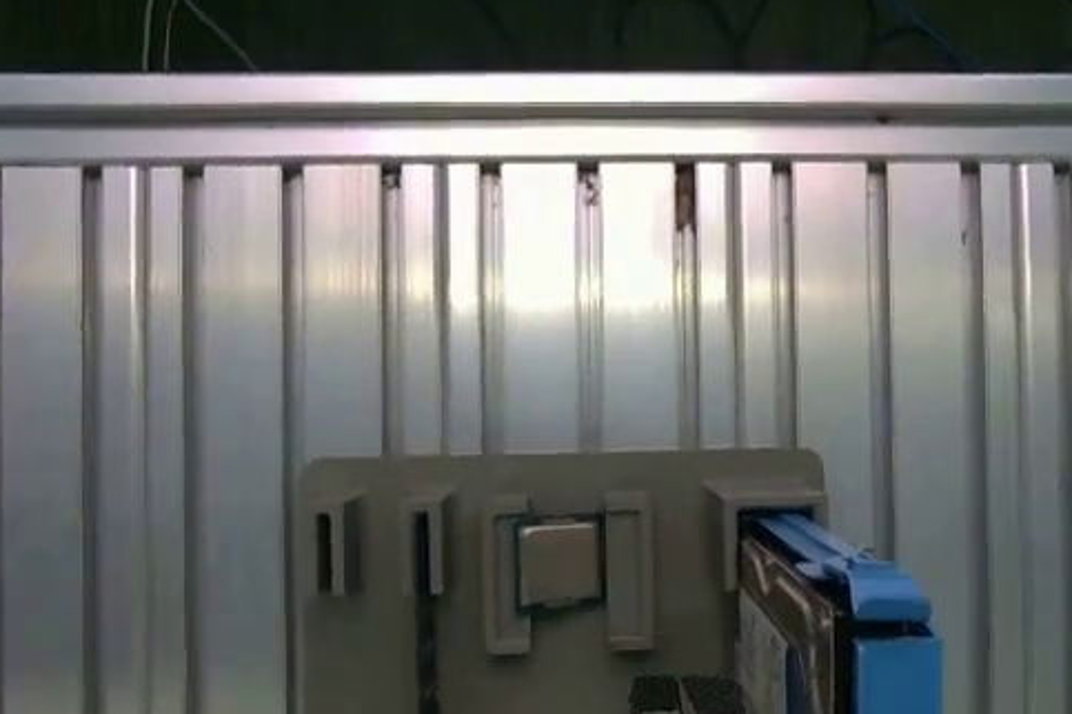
Query: If you stretched a string from the slatted aluminium table at (140, 391) straight to the small square silver chip at (560, 564), how long would it be?
Result: As the crow flies, the slatted aluminium table at (140, 391) to the small square silver chip at (560, 564) is 18.3 cm.
Query: the small square silver chip at (560, 564) broader than 1.4 cm
Result: Yes.
Query: I need to know which is nearer the camera, the disk at (833, 637) or the grey fixture tray at (365, 646).
Result: Between the disk at (833, 637) and the grey fixture tray at (365, 646), the lens is nearest to the disk.
Query: How far is the disk at (833, 637) from the grey fixture tray at (365, 646)?
Result: As the crow flies, the disk at (833, 637) to the grey fixture tray at (365, 646) is 21.0 cm.
